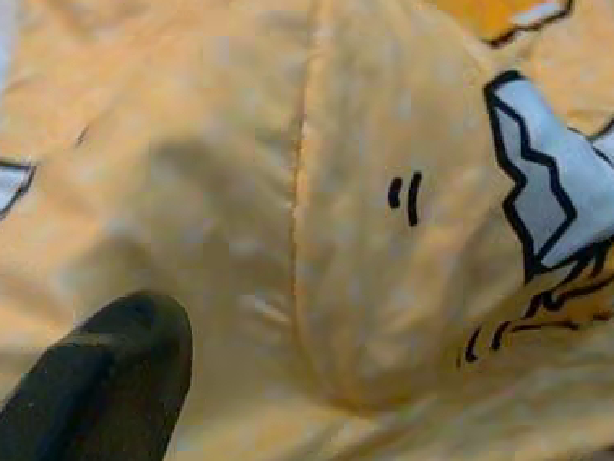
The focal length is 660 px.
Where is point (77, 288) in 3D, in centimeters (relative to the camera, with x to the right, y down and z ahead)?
(-7.7, 2.0, 22.8)

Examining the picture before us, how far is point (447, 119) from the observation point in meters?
0.325

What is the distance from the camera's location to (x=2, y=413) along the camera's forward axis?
69mm

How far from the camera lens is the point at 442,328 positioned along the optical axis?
0.343 m

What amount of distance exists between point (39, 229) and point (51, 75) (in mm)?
190

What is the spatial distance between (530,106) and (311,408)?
0.193 metres

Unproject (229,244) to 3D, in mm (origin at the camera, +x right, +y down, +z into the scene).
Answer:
(-30, 6, 264)

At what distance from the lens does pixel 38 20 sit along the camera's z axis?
0.444 metres

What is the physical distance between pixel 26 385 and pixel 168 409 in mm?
25

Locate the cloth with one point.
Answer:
[406,124]

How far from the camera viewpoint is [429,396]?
0.374 m

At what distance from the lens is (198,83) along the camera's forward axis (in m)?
0.265

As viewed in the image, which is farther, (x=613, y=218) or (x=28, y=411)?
(x=613, y=218)

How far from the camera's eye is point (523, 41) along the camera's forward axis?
41.5cm

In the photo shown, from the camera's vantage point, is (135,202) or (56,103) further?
(56,103)

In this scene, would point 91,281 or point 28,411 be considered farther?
point 91,281

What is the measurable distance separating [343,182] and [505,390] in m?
0.202

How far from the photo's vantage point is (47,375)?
74mm
